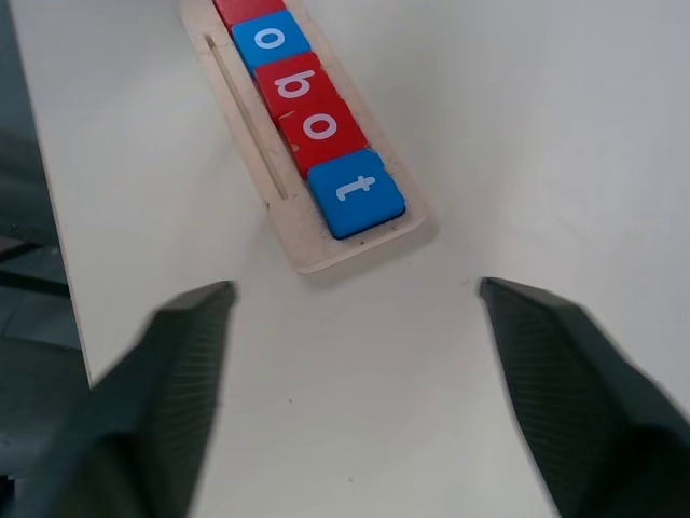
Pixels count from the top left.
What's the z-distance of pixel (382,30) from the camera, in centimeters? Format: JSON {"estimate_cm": 23.1}
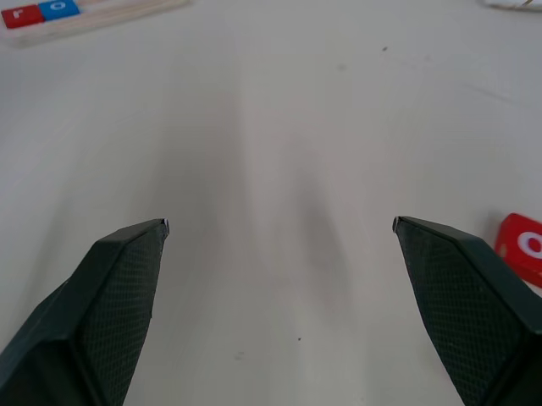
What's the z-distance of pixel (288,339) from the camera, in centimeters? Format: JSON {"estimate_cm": 13.9}
